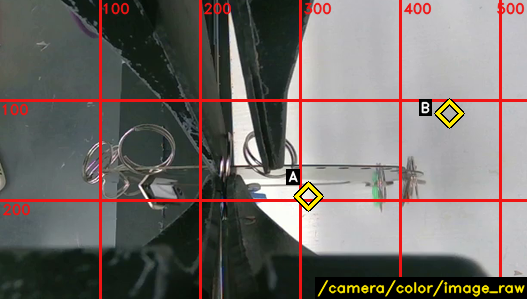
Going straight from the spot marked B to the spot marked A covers 14.2 cm.
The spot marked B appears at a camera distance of 33.3 cm.
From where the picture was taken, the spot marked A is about 36.3 cm away.
